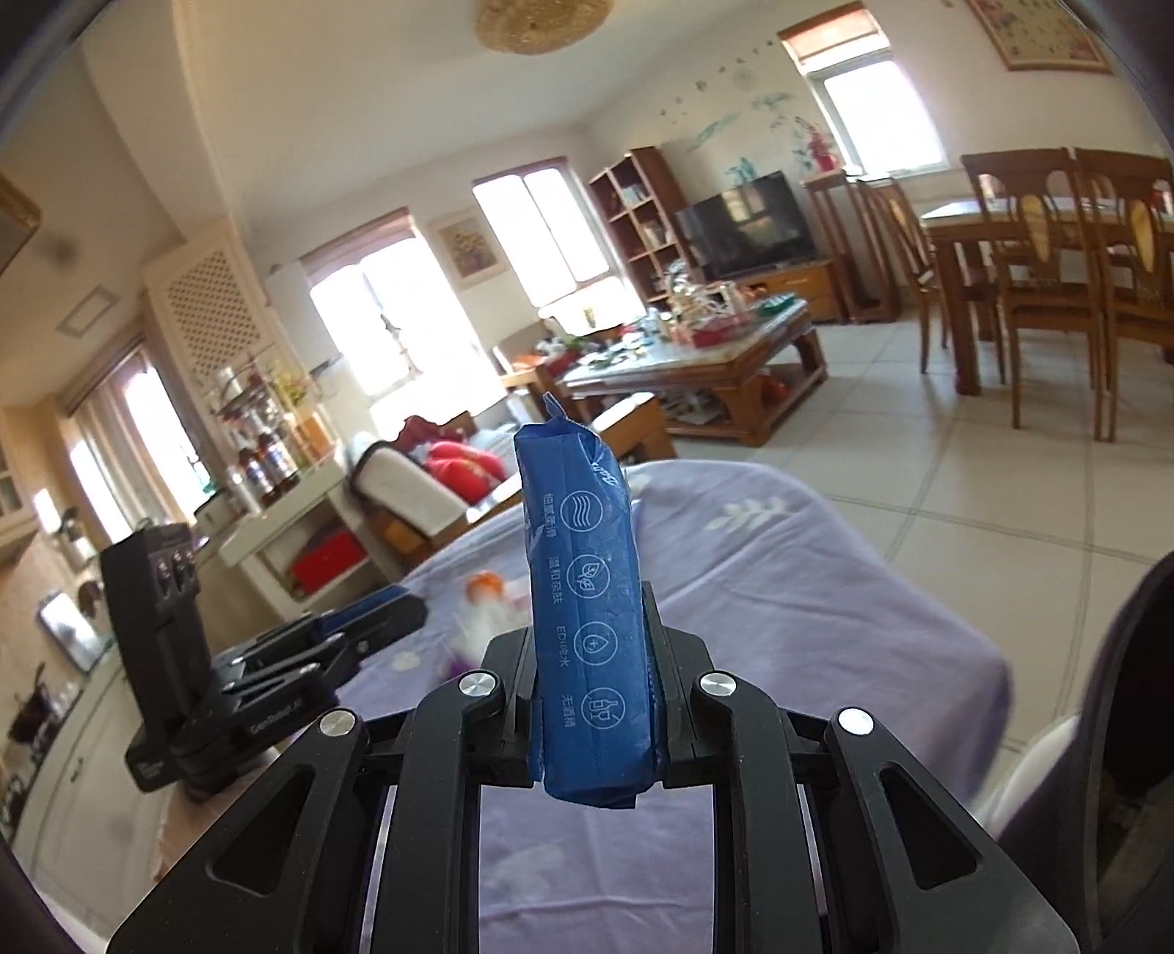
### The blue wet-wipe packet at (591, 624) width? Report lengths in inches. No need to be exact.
1 inch

